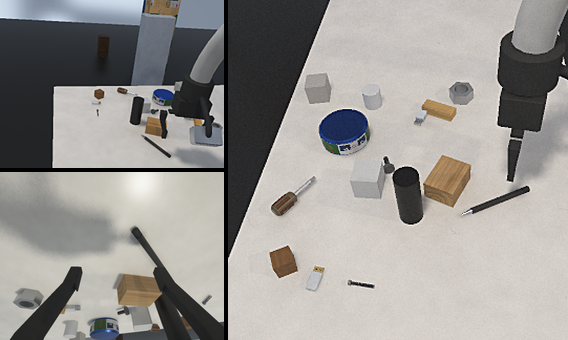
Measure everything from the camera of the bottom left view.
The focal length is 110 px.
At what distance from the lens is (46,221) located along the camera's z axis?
129 mm

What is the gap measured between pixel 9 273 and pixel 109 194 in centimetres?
19.9

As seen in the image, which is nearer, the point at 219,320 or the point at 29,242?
the point at 29,242

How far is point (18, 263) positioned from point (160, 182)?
21.4 centimetres

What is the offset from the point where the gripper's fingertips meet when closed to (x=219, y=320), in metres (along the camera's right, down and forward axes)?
(0.367, 0.210, 0.267)

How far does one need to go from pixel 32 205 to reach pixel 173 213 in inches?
6.20

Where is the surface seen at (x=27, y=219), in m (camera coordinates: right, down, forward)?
(-0.096, -0.041, 0.127)

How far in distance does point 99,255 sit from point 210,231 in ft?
0.508

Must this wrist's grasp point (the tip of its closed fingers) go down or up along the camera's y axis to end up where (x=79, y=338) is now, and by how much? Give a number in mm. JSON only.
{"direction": "down", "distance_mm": 259}

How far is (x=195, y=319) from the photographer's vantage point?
0.079 m

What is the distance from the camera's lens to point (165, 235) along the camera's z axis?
150 mm

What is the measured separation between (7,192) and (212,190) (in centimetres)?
21.0

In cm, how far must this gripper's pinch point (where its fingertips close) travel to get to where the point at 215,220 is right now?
13.9

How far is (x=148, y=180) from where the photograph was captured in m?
0.108

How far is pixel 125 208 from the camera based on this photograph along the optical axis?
12.4 cm

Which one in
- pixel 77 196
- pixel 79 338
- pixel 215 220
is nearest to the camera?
pixel 77 196

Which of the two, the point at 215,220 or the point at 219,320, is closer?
the point at 215,220

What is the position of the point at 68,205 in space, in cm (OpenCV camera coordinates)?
(-4.7, -5.4, 11.9)

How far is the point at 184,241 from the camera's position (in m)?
0.159

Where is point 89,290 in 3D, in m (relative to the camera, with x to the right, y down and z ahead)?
(-0.045, 0.069, 0.225)

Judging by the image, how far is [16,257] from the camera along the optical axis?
16.1cm

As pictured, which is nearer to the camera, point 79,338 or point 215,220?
point 215,220

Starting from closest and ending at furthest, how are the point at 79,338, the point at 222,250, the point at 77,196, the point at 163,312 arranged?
the point at 77,196 → the point at 222,250 → the point at 163,312 → the point at 79,338

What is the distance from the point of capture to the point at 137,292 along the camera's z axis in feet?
0.585

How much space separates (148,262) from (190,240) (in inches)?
2.56

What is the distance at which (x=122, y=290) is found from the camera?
0.642 feet

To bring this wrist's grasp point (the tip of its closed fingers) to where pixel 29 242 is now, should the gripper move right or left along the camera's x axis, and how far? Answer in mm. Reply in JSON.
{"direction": "left", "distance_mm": 116}
